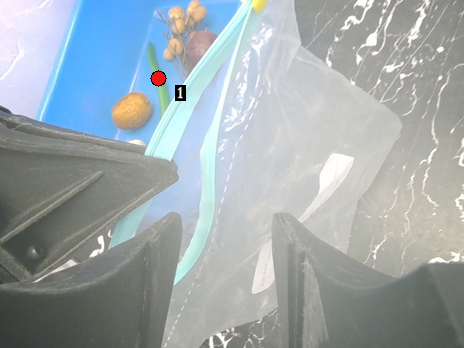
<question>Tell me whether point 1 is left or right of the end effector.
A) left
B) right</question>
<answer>A</answer>
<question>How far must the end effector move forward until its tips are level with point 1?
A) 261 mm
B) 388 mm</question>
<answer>B</answer>
